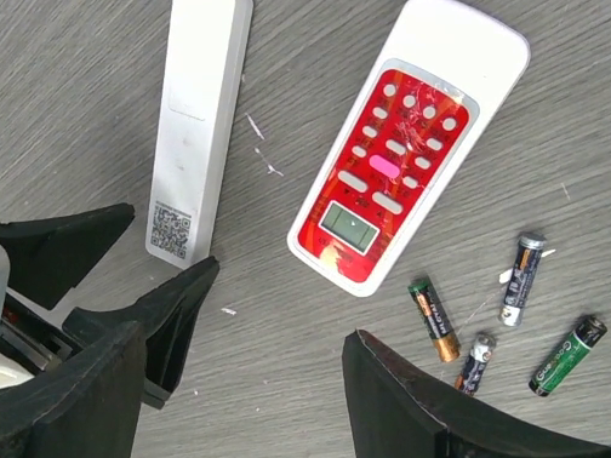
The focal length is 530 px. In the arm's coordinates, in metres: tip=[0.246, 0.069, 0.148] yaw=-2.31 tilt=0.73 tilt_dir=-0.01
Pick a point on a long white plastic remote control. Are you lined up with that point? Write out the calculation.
Long white plastic remote control: pixel (452, 61)
Spot straight below the gripper: (380, 236)
Error right in the picture ≈ 0.023 m
Error up in the picture ≈ 0.077 m
Picture right, in the arm's axes = (cos(yaw), sin(yaw)) = (cos(-2.31), sin(-2.31)) = (-0.674, -0.739)
Picture up, in the arm's axes = (-sin(yaw), cos(yaw)) = (0.739, -0.674)
Move = error right × picture right + error up × picture up = 0.023 × (-0.674, -0.739) + 0.077 × (0.739, -0.674) = (0.041, -0.069) m
Goal = tip + move = (0.246, 0.069) + (0.041, -0.069) = (0.287, 0.000) m
Distance to move = √(0.041² + (-0.069)²) = 0.080 m
Lined up (within 0.02 m)? 0.080 ≥ 0.02, so no
